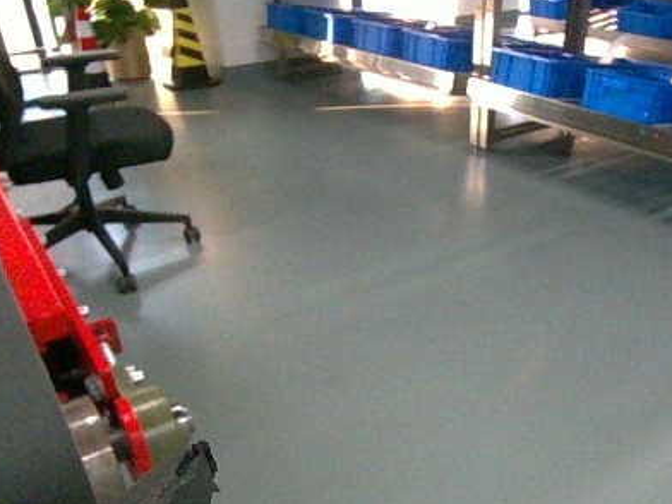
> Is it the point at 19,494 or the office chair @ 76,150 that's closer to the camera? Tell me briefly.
The point at 19,494 is in front.
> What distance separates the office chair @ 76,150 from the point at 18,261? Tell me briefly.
Approximately 1.528m.
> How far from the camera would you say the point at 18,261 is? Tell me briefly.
Close to 0.676m.
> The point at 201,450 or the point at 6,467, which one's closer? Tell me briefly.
It's the point at 201,450.
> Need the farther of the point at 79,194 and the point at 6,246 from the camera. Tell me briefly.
Probably the point at 79,194.
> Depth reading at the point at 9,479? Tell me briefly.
It's roughly 0.437m from the lens.
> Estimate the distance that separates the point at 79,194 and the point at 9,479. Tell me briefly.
Approximately 1.940m.
